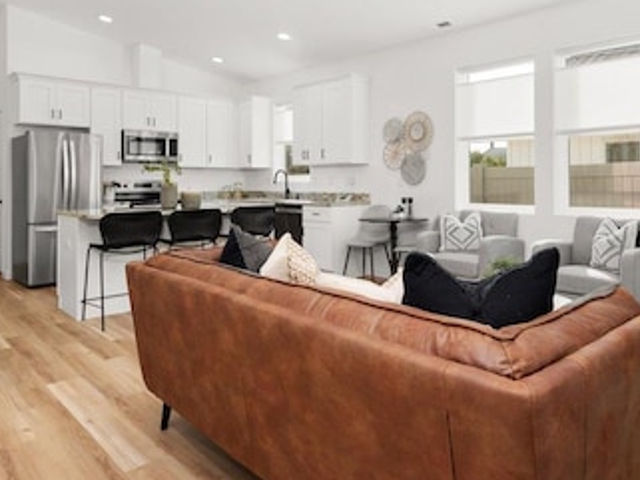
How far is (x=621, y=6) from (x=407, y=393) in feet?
13.8

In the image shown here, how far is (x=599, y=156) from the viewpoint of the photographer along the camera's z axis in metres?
4.44

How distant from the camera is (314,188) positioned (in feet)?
23.7

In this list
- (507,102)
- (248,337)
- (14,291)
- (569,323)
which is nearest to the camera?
(569,323)

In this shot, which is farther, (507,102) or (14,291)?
(14,291)

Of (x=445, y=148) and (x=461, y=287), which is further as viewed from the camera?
(x=445, y=148)

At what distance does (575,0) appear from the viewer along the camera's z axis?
4.26 m

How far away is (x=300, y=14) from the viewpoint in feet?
17.5

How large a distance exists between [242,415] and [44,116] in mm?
5582

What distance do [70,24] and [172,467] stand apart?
6214mm

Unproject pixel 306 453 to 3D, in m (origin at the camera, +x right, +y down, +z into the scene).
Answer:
(-0.03, 0.62, 1.67)

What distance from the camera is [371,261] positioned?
20.2 ft

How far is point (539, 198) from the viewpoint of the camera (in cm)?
473

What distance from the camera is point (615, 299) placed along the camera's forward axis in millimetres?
1532

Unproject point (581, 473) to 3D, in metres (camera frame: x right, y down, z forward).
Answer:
(0.58, 0.50, 1.19)

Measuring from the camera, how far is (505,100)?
505 centimetres

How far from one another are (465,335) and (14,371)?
3.22 metres

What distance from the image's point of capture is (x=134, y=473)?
2333 mm

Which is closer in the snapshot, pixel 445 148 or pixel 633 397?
pixel 633 397

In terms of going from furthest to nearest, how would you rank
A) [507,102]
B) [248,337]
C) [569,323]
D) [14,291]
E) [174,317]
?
[14,291], [507,102], [174,317], [248,337], [569,323]

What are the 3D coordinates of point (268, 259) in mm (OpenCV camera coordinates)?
(-211, 70, 2292)

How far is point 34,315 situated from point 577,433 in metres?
4.78

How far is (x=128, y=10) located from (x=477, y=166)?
430cm
